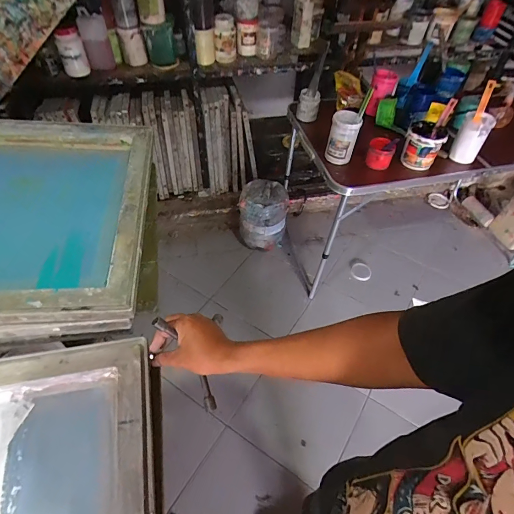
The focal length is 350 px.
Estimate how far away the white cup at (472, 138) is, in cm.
123.4
